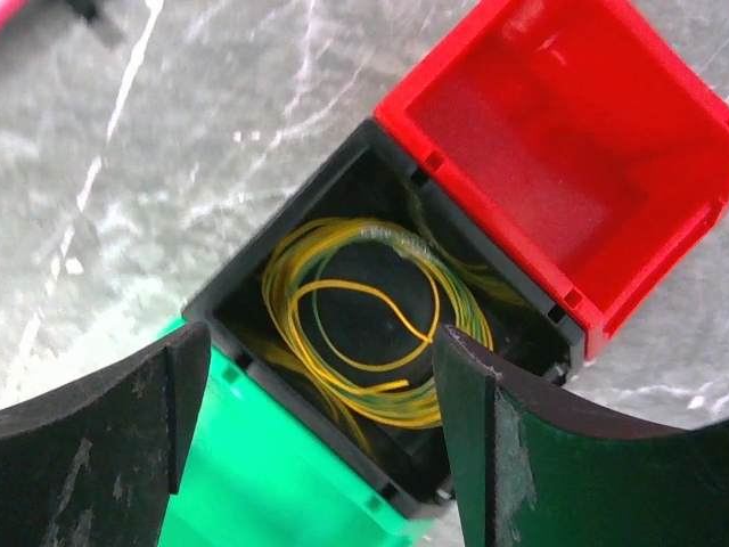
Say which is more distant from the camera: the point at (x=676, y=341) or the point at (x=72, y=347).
the point at (x=676, y=341)
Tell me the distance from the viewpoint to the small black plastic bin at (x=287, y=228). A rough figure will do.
21 centimeters from the camera.
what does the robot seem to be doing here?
picking up or placing a coiled cord
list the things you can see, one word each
bins, cord, gripper, surface
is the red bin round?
no, it's rectangular
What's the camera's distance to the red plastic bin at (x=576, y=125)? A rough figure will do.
About 30 centimeters from the camera.
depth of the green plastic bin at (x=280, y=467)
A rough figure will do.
Estimated at 30 centimeters.
